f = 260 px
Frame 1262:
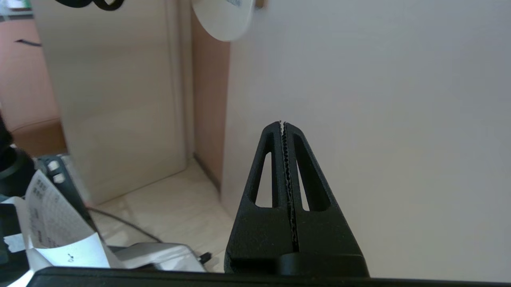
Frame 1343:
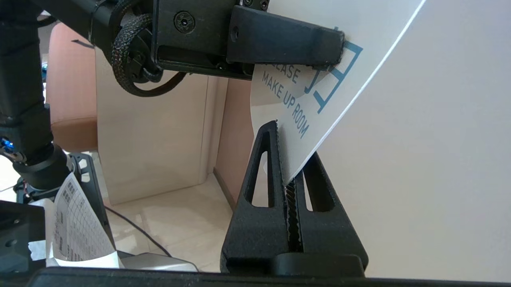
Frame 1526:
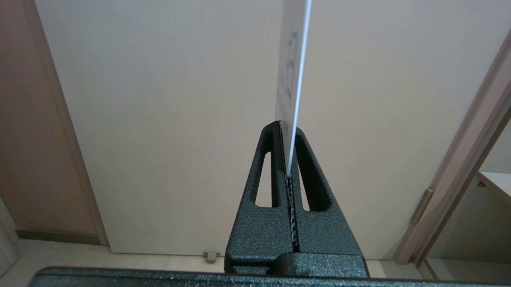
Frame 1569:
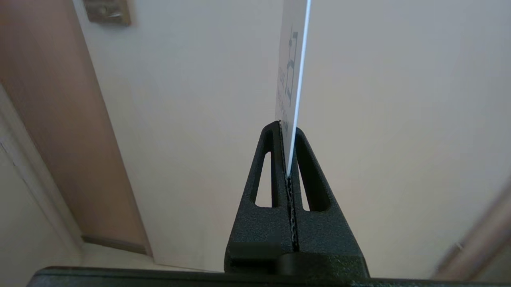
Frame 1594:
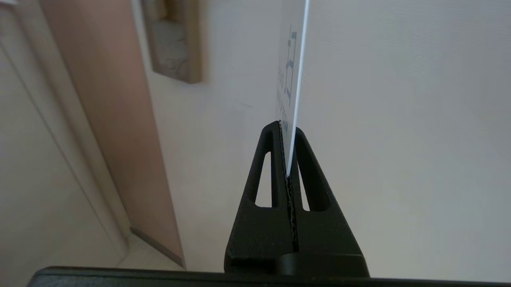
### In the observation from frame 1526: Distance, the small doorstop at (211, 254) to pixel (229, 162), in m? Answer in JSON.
{"value_m": 0.350}

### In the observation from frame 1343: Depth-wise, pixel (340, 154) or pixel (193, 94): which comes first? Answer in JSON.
{"value": "pixel (340, 154)"}

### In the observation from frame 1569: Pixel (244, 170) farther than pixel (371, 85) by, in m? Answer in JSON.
{"value_m": 0.158}

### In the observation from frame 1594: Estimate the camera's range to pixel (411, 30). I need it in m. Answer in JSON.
{"value_m": 0.215}

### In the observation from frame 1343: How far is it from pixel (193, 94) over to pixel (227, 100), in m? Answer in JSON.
{"value_m": 0.167}

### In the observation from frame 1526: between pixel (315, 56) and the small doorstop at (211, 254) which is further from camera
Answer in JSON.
{"value": "small doorstop at (211, 254)"}

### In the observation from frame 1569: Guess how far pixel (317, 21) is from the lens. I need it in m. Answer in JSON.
{"value_m": 0.435}

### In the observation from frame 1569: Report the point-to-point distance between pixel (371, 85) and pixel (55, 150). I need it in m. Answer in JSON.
{"value_m": 0.838}

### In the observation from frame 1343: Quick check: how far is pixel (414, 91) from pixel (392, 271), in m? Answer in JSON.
{"value_m": 0.342}

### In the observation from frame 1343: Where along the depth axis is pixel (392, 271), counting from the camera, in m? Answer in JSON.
{"value_m": 0.493}

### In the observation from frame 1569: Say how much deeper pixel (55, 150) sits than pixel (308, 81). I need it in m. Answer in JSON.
{"value_m": 0.236}

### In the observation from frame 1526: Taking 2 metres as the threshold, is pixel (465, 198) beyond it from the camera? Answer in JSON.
{"value": false}

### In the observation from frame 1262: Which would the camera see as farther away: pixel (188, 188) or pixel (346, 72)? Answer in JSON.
{"value": "pixel (188, 188)"}

